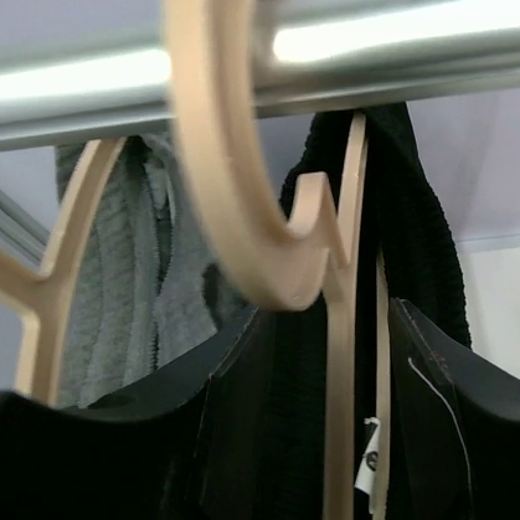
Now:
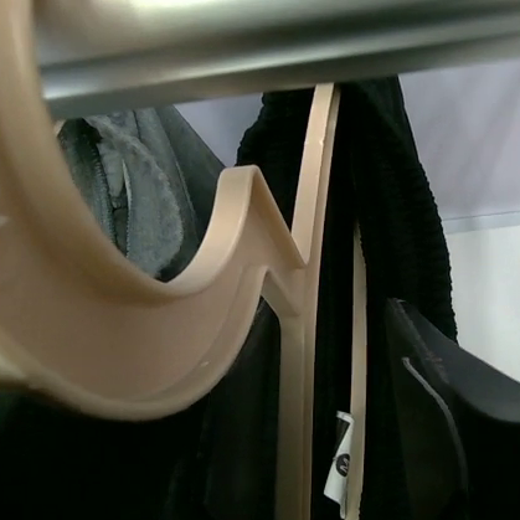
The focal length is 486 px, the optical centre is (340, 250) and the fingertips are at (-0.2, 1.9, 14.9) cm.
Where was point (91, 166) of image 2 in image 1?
[138, 183]
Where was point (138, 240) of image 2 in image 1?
[183, 245]
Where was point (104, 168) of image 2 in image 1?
[150, 184]
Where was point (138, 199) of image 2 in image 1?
[182, 210]
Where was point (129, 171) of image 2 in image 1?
[174, 187]
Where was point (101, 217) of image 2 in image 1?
[147, 226]
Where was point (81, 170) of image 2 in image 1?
[130, 186]
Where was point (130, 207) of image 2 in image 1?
[174, 218]
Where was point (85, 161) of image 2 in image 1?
[133, 178]
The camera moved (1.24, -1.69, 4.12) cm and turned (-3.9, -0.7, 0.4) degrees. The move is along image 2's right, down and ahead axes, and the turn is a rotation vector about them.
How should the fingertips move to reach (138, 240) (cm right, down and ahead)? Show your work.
Match in image 1: (183, 245)
Lens distortion: small
Corrected for the turn = (183, 245) rotated by (3.9, 0.7, -0.4) degrees = (189, 213)
Disparity in x = 189 - 138 = 51 px
Pixels from centre = 189 - 340 = -151 px
Depth = (focal length × move right - pixels from centre × move ahead) / disparity = (486 × 1.24 - (-151) × 4.12) / 51 = (602.64 - (-622.12)) / 51 = 1224.76 / 51 = 24.0 cm
Right of the camera = (x - centre x) × depth / focal length = (138 - 340) × 24.0 / 486 = -10.0 cm
Down from the camera = (y - centre y) × depth / focal length = (240 - 250) × 24.0 / 486 = -0.5 cm
From the fingertips = (right, down, depth) - fingertips = (-10.0, -0.5, 24.0) - (-0.2, 1.9, 14.9) = (-9.8, -2.4, 9.1) cm
Would the fingertips close on that exact spot? no
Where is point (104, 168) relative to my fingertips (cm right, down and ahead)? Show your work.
Match in image 1: (150, 184)
Lens distortion: small
Corrected for the turn = (150, 184) rotated by (3.9, 0.7, -0.4) degrees = (154, 152)
Disparity in x = 154 - 104 = 50 px
Pixels from centre = 154 - 340 = -186 px
Depth = (focal length × move right - pixels from centre × move ahead) / disparity = (486 × 1.24 - (-186) × 4.12) / 50 = (602.64 - (-766.32)) / 50 = 1368.96 / 50 = 27.4 cm
Right of the camera = (x - centre x) × depth / focal length = (104 - 340) × 27.4 / 486 = -13.3 cm
Down from the camera = (y - centre y) × depth / focal length = (168 - 250) × 27.4 / 486 = -4.6 cm
From the fingertips = (right, down, depth) - fingertips = (-13.3, -4.6, 27.4) - (-0.2, 1.9, 14.9) = (-13.1, -6.5, 12.5) cm
Would the fingertips close on that exact spot? no
